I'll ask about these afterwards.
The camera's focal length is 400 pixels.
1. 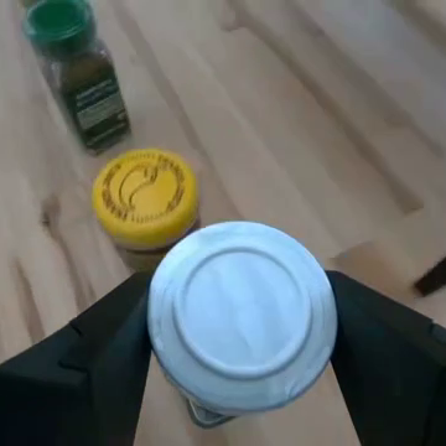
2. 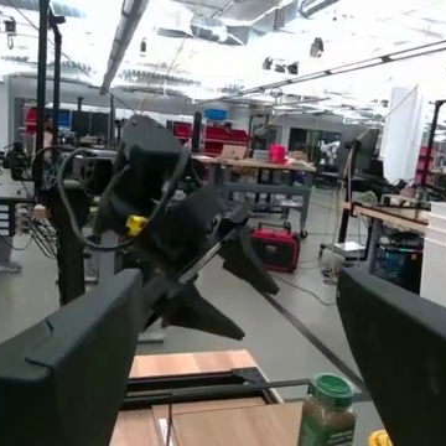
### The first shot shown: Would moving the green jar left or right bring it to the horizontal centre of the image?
right

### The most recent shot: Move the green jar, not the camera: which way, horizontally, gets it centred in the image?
left

